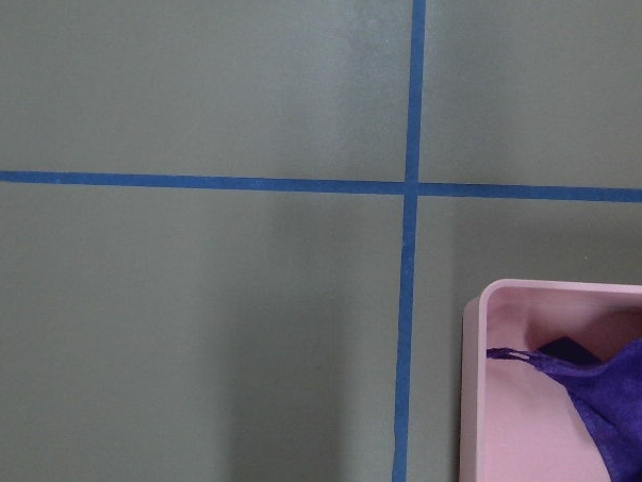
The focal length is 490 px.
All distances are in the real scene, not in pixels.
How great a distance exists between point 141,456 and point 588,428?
0.320 metres

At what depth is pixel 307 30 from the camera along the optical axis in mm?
396

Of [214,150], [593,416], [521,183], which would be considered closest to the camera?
[593,416]

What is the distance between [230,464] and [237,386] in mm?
56

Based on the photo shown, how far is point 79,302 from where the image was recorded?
1.284 ft

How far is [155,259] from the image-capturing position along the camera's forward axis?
388mm

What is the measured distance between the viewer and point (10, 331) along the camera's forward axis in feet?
1.297

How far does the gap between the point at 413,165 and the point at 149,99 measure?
221 mm

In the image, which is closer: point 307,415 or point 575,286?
point 575,286

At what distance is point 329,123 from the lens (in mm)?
385

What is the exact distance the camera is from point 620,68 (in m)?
0.365

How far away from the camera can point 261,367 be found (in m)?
0.369

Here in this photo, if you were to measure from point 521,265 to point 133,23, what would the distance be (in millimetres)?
367

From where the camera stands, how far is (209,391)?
14.62 inches

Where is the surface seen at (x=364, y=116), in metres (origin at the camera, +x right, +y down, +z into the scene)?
(0.034, -0.097, 0.382)

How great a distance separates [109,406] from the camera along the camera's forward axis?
0.378 meters

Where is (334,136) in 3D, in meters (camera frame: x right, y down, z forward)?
(0.011, -0.081, 0.383)

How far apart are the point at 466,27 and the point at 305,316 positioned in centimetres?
25.5

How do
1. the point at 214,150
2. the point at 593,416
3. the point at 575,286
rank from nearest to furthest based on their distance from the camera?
1. the point at 575,286
2. the point at 593,416
3. the point at 214,150

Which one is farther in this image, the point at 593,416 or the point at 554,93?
the point at 554,93

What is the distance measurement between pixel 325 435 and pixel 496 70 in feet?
0.991

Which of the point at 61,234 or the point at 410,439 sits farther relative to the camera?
the point at 61,234

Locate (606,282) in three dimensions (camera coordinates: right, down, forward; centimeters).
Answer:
(20.3, 3.0, 35.0)
